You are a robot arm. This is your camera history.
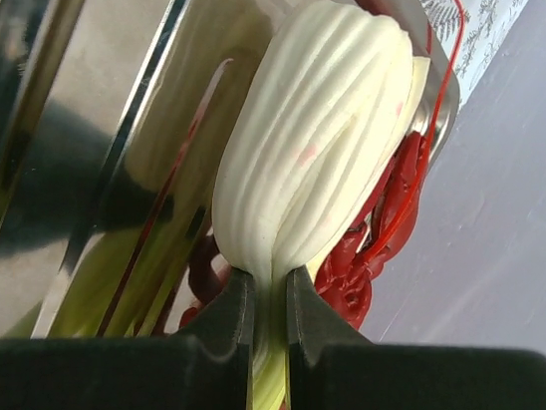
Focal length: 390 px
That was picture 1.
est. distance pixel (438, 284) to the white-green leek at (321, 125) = 240 millimetres
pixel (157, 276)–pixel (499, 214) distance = 254 millimetres
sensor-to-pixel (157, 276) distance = 155 millimetres
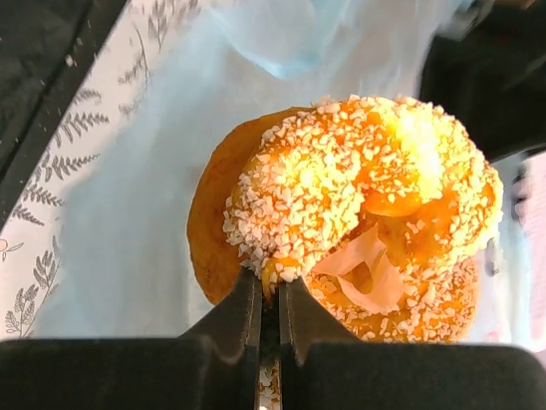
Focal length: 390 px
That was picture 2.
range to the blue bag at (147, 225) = 337 millimetres
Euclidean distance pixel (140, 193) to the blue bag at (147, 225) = 29 millimetres
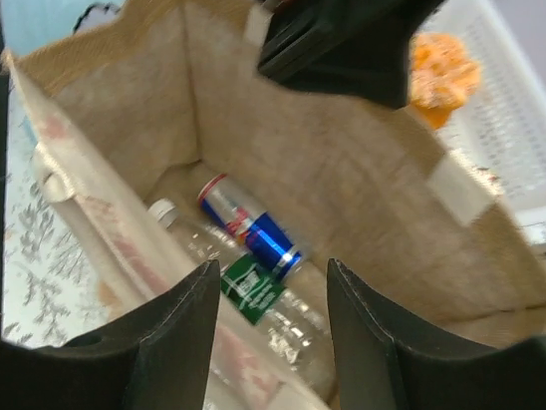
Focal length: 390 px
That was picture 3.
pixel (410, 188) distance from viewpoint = 267 millimetres
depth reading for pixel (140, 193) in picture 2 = 333 millimetres
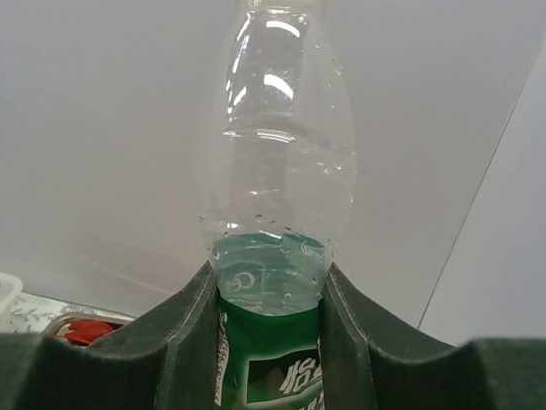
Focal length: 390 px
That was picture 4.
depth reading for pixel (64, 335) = 667 millimetres
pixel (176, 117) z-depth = 555 millimetres
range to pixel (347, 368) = 80 millimetres
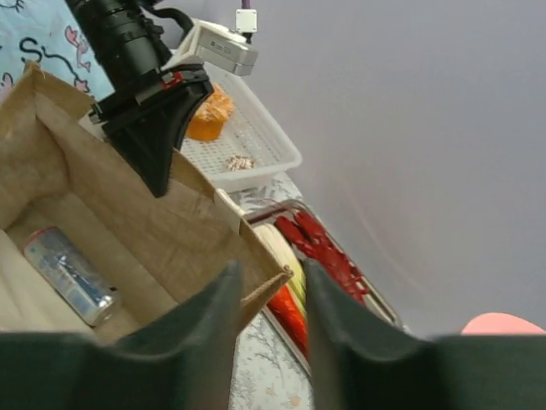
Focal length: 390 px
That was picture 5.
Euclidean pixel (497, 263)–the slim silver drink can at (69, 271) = 643 millimetres
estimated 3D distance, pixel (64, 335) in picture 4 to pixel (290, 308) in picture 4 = 692 millimetres
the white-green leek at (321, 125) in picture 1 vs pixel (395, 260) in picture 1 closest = The white-green leek at (321, 125) in picture 1
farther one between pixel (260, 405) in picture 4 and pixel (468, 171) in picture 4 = Pixel (468, 171) in picture 4
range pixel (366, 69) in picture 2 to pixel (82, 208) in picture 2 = 333 millimetres
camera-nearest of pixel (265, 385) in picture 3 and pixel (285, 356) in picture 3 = Pixel (265, 385) in picture 3
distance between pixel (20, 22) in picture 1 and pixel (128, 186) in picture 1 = 53 millimetres
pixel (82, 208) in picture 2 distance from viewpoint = 310 millimetres
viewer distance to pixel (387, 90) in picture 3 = 189 millimetres
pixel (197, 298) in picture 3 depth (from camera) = 106 millimetres
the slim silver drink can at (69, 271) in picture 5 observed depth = 477 millimetres
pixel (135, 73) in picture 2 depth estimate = 328 millimetres
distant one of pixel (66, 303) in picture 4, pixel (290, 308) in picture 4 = Pixel (66, 303) in picture 4
